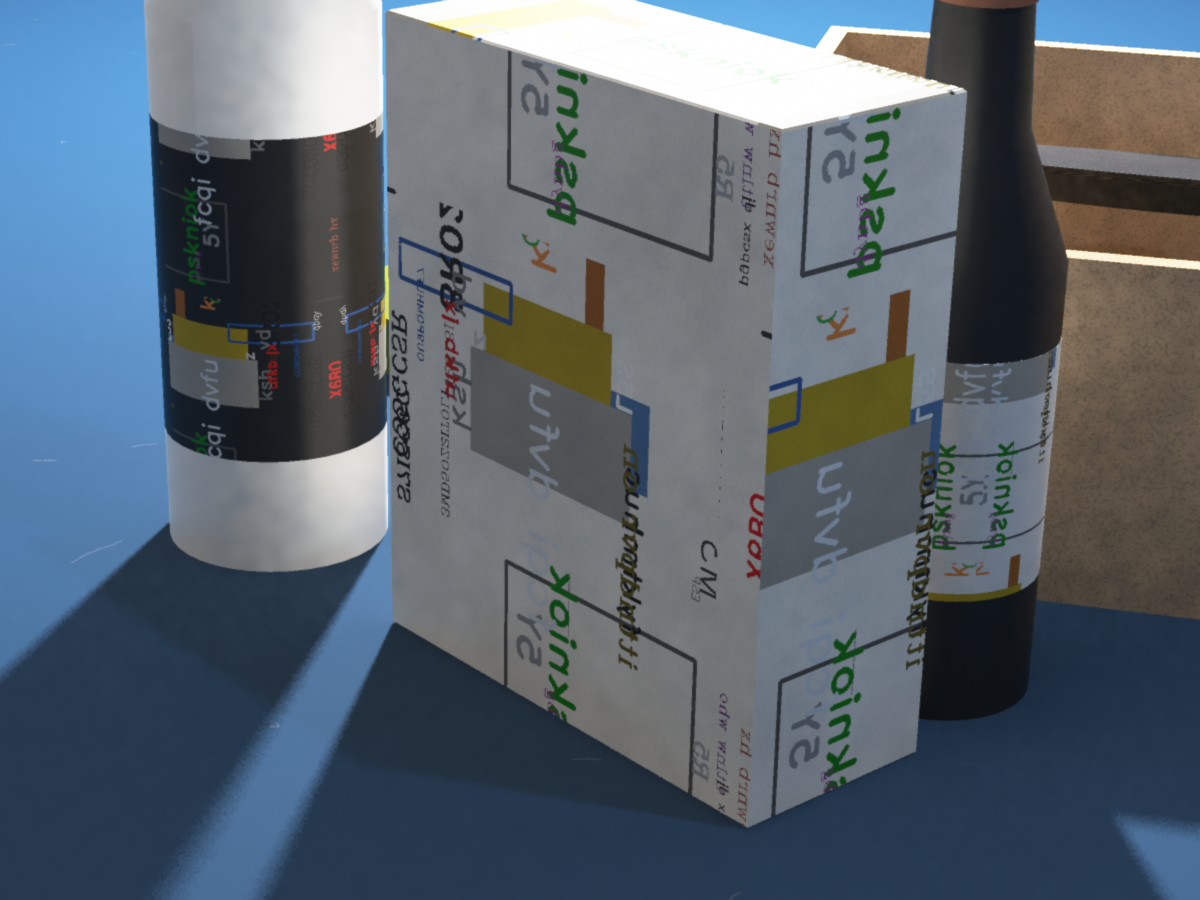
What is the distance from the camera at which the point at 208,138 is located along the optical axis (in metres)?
0.790

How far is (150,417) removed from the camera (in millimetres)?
972

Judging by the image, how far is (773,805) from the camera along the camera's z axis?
701mm

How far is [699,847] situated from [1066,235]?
48.2 cm

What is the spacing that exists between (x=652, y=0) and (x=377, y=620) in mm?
948

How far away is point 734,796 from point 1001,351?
0.483 feet

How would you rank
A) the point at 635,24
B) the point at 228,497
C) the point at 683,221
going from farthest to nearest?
the point at 228,497 > the point at 635,24 > the point at 683,221

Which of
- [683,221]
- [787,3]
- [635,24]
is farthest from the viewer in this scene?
[787,3]

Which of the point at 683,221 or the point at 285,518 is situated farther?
the point at 285,518

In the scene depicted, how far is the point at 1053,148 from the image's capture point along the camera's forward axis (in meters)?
1.035

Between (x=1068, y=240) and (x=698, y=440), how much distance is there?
46.1cm

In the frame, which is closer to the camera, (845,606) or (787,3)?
(845,606)

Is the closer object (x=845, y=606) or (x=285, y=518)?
(x=845, y=606)

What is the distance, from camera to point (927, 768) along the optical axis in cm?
73.1

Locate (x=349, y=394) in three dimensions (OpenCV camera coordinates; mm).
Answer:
(-83, -18, 834)

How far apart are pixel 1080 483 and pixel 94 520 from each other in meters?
0.341

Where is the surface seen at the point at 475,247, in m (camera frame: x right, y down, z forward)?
(-0.036, -0.059, 0.729)

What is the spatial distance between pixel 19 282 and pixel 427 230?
427mm

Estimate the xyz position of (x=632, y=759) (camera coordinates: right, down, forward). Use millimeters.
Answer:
(9, 90, 730)

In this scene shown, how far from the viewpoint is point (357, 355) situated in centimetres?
83.2

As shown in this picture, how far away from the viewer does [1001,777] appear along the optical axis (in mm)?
727

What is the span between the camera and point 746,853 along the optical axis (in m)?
0.685

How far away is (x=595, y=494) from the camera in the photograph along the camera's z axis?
0.713m
